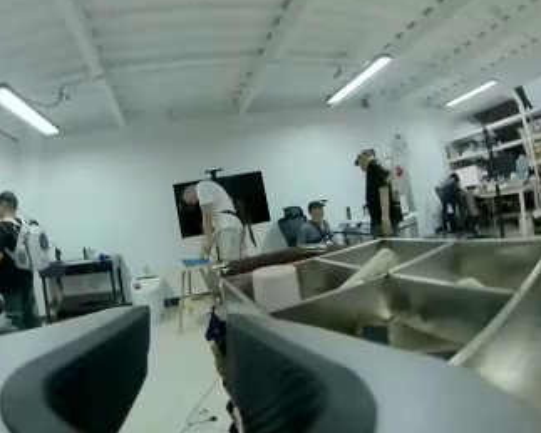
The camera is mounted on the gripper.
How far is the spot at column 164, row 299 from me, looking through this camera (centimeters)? About 309.5 centimeters
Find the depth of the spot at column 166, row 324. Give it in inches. About 105.6 inches
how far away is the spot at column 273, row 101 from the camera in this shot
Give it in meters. About 3.758 meters
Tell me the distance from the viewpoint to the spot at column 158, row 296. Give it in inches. About 110.3 inches
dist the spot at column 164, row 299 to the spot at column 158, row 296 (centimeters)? About 32.7 centimeters
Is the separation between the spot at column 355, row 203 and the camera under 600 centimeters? Yes
